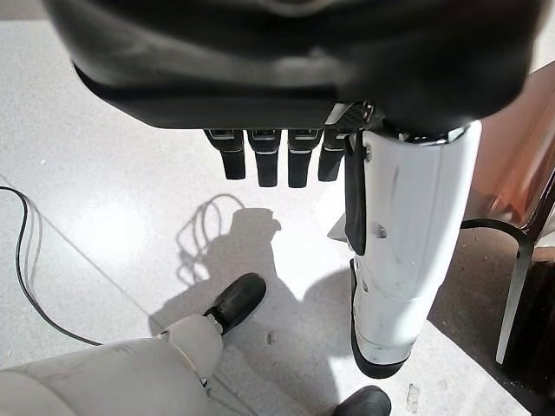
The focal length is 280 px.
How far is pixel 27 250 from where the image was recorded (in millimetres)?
438

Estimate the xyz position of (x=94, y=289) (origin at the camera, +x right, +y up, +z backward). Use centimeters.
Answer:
(-29.5, -13.2, -43.7)

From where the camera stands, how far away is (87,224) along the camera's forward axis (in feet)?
1.506

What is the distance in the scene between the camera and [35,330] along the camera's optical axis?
0.414 meters

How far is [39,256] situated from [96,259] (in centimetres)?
8.5

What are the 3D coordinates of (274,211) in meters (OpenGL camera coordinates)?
(-0.018, -0.012, -0.500)

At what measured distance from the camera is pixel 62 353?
41.1cm

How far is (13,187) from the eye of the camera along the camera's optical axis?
0.459 metres

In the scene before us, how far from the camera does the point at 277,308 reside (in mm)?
460

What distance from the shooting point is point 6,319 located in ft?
1.353

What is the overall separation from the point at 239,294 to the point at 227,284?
4.5cm

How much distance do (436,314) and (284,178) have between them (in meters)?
0.357

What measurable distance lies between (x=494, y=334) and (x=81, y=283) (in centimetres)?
69.1

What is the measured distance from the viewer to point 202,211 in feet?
1.596

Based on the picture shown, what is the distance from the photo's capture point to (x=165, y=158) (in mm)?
503

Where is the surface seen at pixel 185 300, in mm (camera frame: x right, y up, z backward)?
(-159, -153, -448)

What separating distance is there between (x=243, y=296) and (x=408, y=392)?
30.7 centimetres

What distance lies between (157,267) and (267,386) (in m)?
0.253
